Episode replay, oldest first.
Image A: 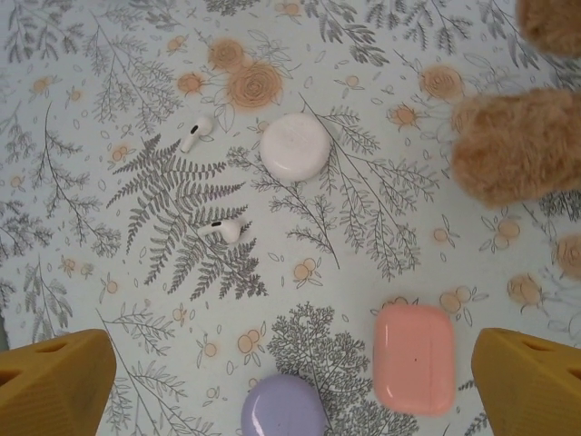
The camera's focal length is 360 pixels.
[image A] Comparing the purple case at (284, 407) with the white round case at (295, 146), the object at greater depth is the white round case.
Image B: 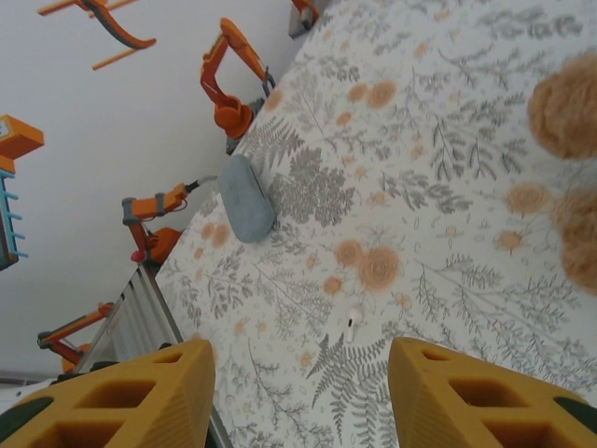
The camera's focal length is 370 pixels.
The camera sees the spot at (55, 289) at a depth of 64.4 centimeters.
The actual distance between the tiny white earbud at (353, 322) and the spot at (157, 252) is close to 49.4 centimeters.
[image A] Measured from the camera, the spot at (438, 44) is 27.0 centimeters away.
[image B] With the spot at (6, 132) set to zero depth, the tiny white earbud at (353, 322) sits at -15.8 centimeters.
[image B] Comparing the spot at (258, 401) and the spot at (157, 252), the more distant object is the spot at (157, 252).
